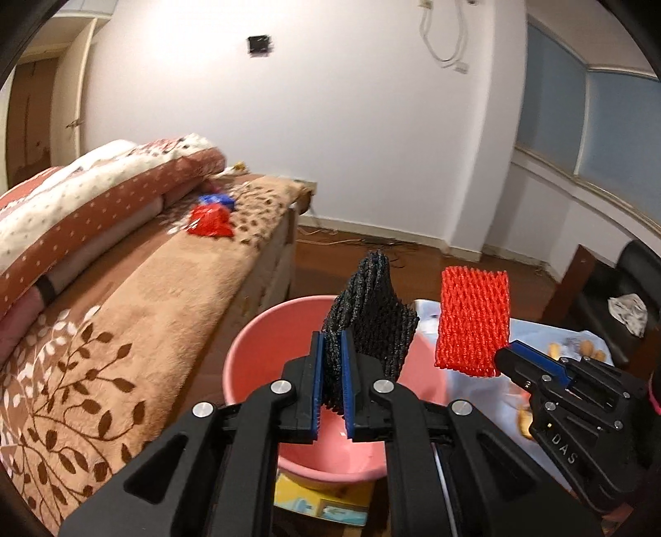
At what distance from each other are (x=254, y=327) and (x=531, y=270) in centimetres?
251.9

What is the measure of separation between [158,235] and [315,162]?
4.456 feet

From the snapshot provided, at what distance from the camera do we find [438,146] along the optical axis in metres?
1.434

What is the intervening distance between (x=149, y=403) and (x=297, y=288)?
104.5 centimetres

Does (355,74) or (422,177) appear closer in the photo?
(355,74)

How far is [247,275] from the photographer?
0.442 metres

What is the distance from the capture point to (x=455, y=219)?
5.294ft

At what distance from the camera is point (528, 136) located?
131.4 centimetres

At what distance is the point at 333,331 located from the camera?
131 mm

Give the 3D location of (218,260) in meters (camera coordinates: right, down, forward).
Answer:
(-0.192, -0.021, 0.402)

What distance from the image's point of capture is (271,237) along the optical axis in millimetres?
593

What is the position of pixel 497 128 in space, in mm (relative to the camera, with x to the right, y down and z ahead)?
(1080, -931, 1191)

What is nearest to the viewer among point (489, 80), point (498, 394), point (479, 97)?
point (498, 394)

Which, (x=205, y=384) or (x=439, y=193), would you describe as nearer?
(x=205, y=384)

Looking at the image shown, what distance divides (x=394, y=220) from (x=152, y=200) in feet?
5.170

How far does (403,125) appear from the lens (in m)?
1.389

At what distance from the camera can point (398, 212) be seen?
1716mm

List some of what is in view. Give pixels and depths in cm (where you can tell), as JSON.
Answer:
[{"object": "brown leaf-patterned sofa", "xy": [123, 330], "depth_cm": 23.2}, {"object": "black foam net sleeve", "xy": [372, 322]}]
